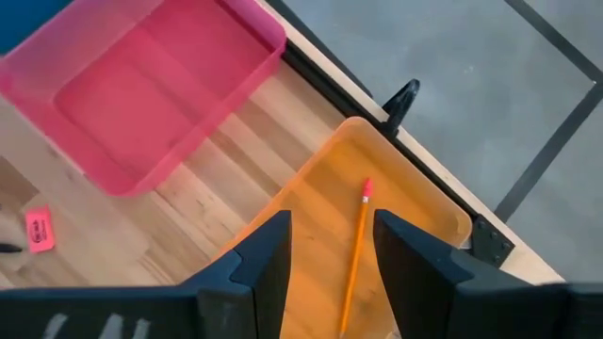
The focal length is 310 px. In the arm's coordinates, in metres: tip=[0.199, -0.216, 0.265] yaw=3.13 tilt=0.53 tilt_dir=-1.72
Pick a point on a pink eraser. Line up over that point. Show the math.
Pink eraser: at (40, 235)
Going straight down, the gripper lands at: (297, 220)
Offset right in the picture ≈ -0.295 m
Offset up in the picture ≈ -0.020 m
Picture right, in the arm's axes = (cos(yaw), sin(yaw)) = (cos(3.13), sin(3.13)) = (-1.000, 0.012)
Picture up, in the arm's axes = (-sin(yaw), cos(yaw)) = (-0.012, -1.000)
Move = offset right × picture right + offset up × picture up = -0.295 × (-1.000, 0.012) + (-0.020) × (-0.012, -1.000) = (0.295, 0.016) m
New position = tip + move = (0.199, -0.216) + (0.295, 0.016) = (0.494, -0.200) m
Length of the move = √(0.295² + 0.016²) = 0.295 m
Lined up to begin with (within 0.02 m)? 0.295 ≥ 0.02, so no
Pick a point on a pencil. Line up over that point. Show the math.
Pencil: at (367, 191)
Going straight down, the gripper lands at: (297, 220)
Offset right in the picture ≈ 0.087 m
Offset up in the picture ≈ 0.037 m
Picture right, in the arm's axes = (cos(yaw), sin(yaw)) = (cos(3.13), sin(3.13)) = (-1.000, 0.012)
Picture up, in the arm's axes = (-sin(yaw), cos(yaw)) = (-0.012, -1.000)
Move = offset right × picture right + offset up × picture up = 0.087 × (-1.000, 0.012) + 0.037 × (-0.012, -1.000) = (-0.087, -0.036) m
New position = tip + move = (0.199, -0.216) + (-0.087, -0.036) = (0.112, -0.252) m
Length of the move = √((-0.087)² + (-0.036)²) = 0.094 m
Lined up to begin with (within 0.02 m)? 0.094 ≥ 0.02, so no
